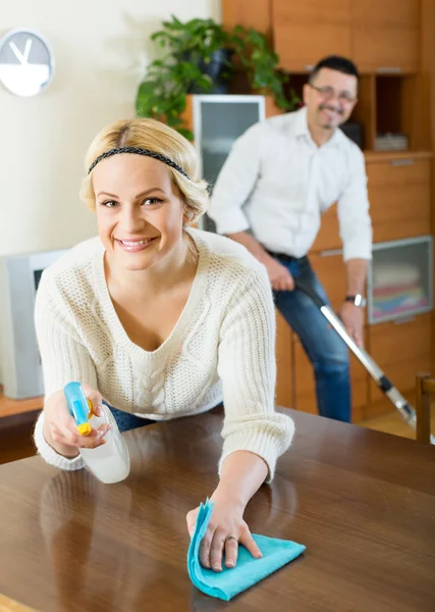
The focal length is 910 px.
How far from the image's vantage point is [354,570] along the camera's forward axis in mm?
1237

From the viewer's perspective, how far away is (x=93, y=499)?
1.51 metres

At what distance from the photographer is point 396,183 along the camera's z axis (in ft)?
14.7

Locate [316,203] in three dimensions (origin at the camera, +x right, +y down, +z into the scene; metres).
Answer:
(0.39, -0.40, 3.58)

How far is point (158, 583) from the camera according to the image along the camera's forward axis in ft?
3.99

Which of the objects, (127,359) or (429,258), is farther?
(429,258)

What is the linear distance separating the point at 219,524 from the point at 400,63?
12.1 ft

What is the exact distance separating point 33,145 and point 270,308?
6.73 feet

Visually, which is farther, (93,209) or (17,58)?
(17,58)

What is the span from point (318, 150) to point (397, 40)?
1.36 meters

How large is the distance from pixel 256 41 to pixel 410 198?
1.21 metres

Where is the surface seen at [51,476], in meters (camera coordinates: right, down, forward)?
(-0.30, 0.30, 1.62)

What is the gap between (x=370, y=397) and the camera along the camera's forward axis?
455 cm

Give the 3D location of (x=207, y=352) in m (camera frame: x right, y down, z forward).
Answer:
(-0.02, 0.09, 1.78)

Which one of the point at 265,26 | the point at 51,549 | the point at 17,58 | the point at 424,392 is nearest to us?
the point at 51,549

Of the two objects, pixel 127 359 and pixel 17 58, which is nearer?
pixel 127 359

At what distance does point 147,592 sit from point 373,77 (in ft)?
12.0

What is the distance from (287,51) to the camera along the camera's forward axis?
4.03m

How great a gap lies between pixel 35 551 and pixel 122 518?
16cm

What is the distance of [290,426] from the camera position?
1683 millimetres

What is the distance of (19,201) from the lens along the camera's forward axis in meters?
3.54

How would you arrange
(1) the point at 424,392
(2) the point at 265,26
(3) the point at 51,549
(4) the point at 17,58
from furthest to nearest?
1. (2) the point at 265,26
2. (4) the point at 17,58
3. (1) the point at 424,392
4. (3) the point at 51,549

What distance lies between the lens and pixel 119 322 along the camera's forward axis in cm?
175
